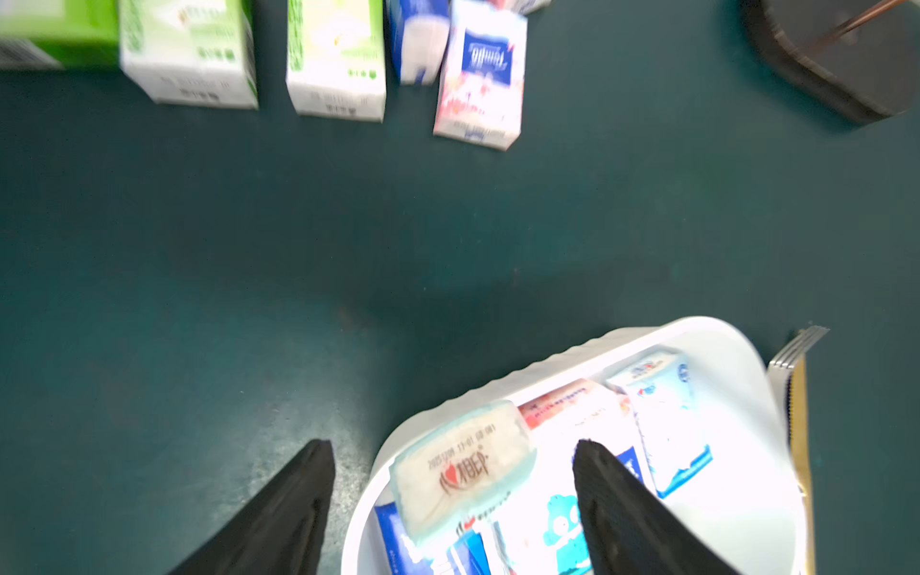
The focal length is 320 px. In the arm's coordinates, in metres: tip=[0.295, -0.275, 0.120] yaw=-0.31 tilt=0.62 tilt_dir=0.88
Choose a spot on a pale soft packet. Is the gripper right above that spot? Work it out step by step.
Pale soft packet: at (464, 467)
Spot straight below the gripper: (411, 384)
Error right in the picture ≈ 0.011 m
Error up in the picture ≈ -0.015 m
Picture right, in the arm's axes = (cos(yaw), sin(yaw)) = (cos(-0.31), sin(-0.31)) = (0.952, -0.305)
Picture up, in the arm's axes = (-sin(yaw), cos(yaw)) = (0.305, 0.952)
Move = error right × picture right + error up × picture up = 0.011 × (0.952, -0.305) + (-0.015) × (0.305, 0.952) = (0.006, -0.018) m
Goal = tip + move = (0.295, -0.275) + (0.006, -0.018) = (0.301, -0.293) m
Distance to move = √(0.006² + (-0.018)²) = 0.019 m
Lined up (within 0.02 m)? 0.019 < 0.02, so yes
